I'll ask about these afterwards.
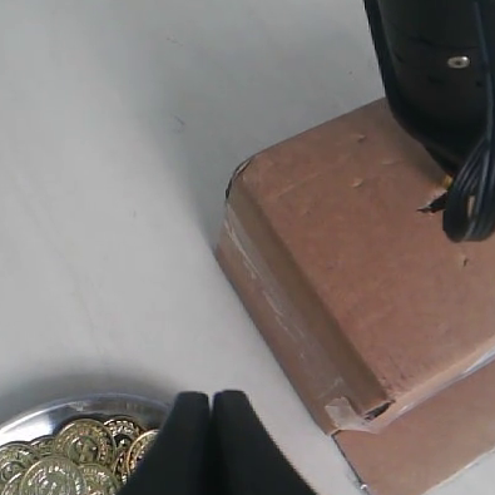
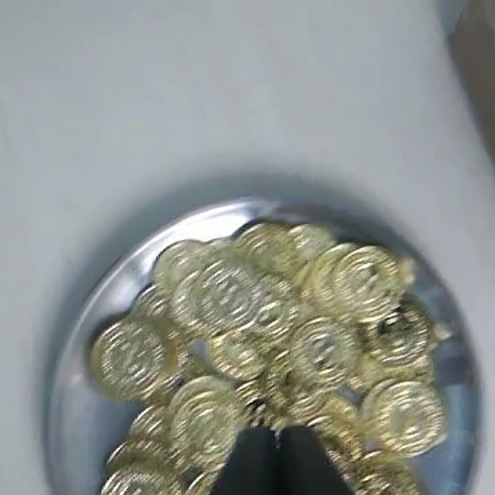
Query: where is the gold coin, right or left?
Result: Right.
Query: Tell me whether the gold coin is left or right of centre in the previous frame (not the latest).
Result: Left.
